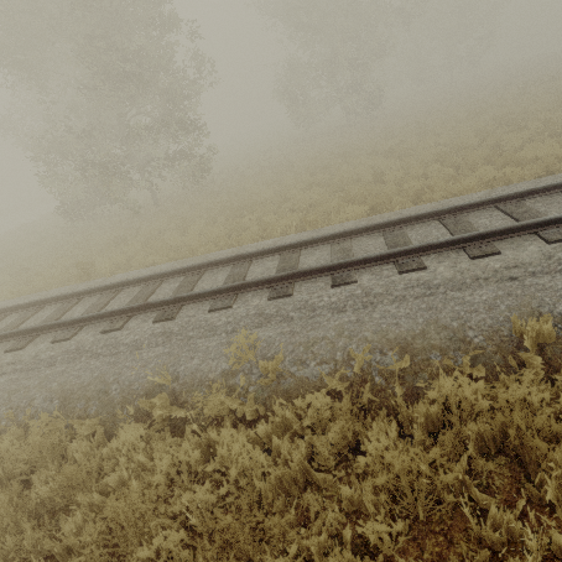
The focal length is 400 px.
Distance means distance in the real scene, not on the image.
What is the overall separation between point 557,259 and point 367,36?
28289 mm

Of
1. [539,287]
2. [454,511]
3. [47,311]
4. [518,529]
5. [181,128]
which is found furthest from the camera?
[181,128]

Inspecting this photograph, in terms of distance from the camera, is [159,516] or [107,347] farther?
[107,347]

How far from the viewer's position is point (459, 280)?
225 inches

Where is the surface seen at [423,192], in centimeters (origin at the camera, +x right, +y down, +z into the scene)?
(395, -246, 1077)

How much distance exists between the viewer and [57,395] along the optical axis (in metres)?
6.24

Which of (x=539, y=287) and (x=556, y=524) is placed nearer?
(x=556, y=524)

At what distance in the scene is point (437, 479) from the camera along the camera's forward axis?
3.53 metres

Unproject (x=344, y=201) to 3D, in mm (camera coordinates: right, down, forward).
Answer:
(1944, -2448, 11904)

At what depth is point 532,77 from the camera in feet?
90.2

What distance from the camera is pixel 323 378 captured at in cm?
508

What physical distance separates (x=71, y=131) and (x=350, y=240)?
1617 centimetres

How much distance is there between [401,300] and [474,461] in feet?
8.00

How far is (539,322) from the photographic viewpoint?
443cm

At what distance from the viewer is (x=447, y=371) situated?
15.4 ft

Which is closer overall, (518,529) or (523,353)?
(518,529)

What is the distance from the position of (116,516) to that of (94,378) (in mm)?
2946

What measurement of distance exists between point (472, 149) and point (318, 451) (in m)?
12.8

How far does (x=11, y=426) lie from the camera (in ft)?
19.7

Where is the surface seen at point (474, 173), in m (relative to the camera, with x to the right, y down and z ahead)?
(5.31, -2.95, 10.65)

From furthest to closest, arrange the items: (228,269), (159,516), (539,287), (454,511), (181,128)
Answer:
1. (181,128)
2. (228,269)
3. (539,287)
4. (159,516)
5. (454,511)

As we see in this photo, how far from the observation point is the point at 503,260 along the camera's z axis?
18.8ft
